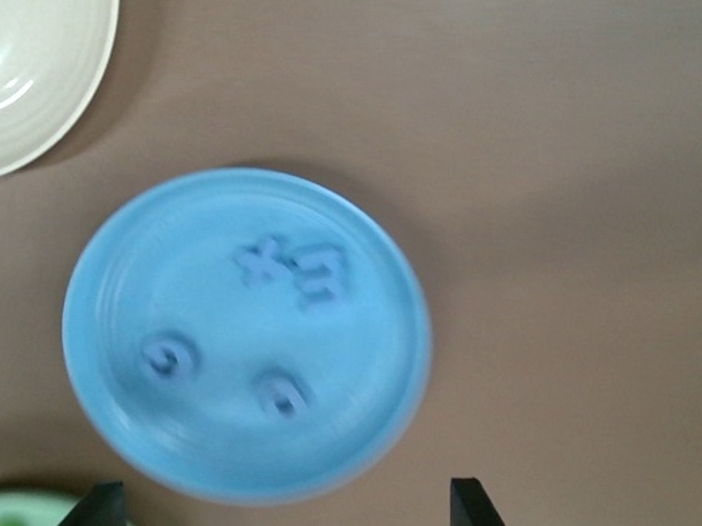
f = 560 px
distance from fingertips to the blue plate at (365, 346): 0.17m.
